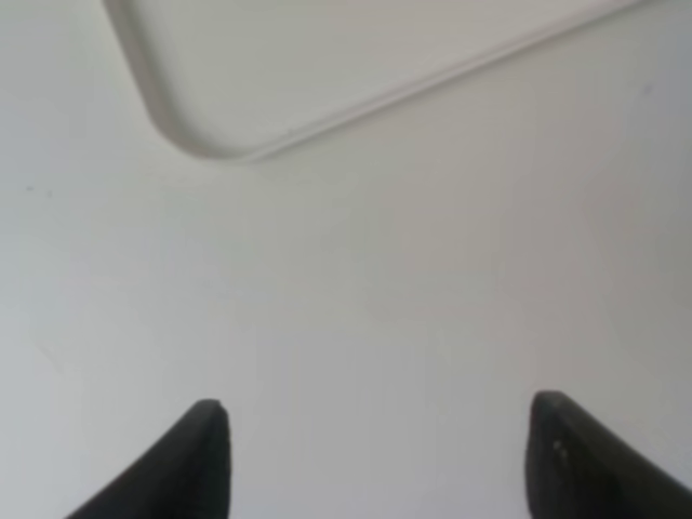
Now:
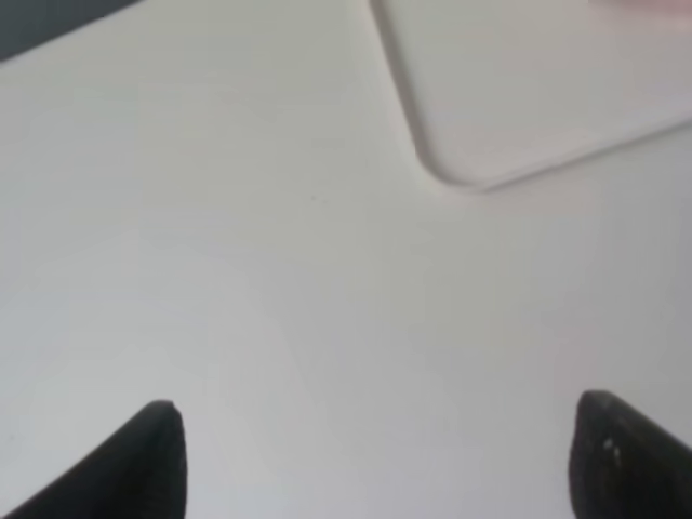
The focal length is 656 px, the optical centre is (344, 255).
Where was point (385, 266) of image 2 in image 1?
[132, 272]
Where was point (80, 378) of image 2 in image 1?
out of view
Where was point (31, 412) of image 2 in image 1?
out of view
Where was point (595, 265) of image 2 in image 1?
[406, 249]
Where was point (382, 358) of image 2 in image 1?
[140, 398]
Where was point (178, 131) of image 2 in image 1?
out of view
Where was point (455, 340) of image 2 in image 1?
[235, 365]
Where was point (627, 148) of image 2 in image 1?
[441, 83]
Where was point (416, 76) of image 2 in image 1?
out of view
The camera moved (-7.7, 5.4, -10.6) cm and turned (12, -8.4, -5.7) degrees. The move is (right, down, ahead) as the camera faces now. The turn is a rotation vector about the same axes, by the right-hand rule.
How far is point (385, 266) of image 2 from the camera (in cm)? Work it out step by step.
Match in image 1: (132, 272)
Lens distortion: small
With the camera's turn undone = (132, 272) rotated by (-12, 8.4, 5.7) degrees = (223, 393)
Parallax in x = 223 - 385 = -162 px
Pixels from centre = 223 - 344 = -121 px
Depth = (focal length * move right - pixels from centre * move ahead) / parallax = (656 * (-7.7) - (-121) * (-10.6)) / (-162) = (-5051.2 - 1282.6) / (-162) = -6333.8 / (-162) = 39.1 cm
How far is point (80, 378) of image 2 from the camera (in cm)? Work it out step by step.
Match in image 1: out of view, so can't triangulate
Estimated depth ≈ 41.4 cm
